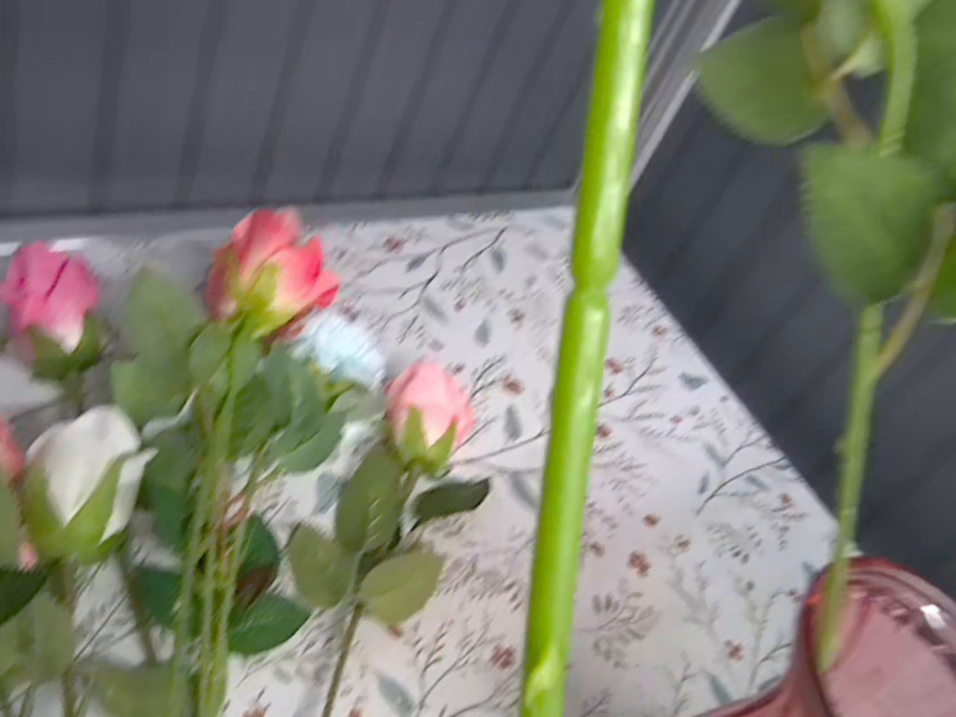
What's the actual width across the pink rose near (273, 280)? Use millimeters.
about 71 mm

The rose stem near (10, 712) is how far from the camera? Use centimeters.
about 34.1 cm

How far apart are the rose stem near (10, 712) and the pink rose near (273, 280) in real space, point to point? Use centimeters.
about 22.7 cm

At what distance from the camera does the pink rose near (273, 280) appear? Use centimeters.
about 45.8 cm

